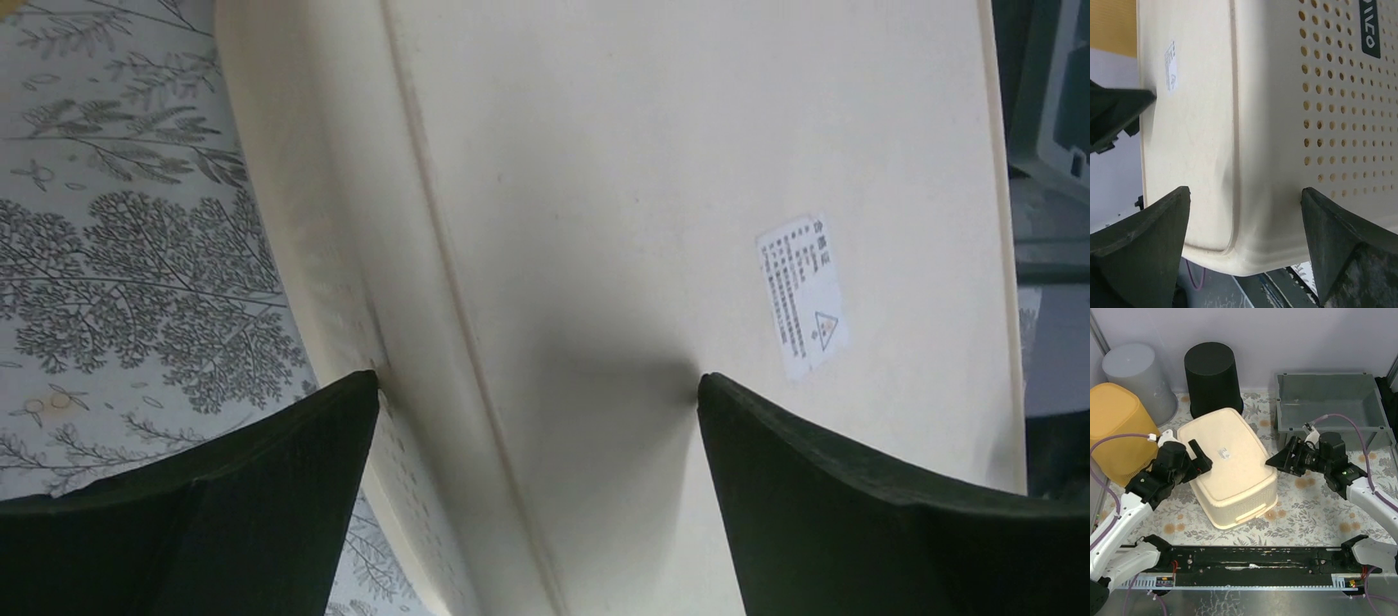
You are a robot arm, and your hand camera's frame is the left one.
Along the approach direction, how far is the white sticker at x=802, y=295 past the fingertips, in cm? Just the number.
3
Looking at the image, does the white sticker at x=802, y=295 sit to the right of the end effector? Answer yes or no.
yes
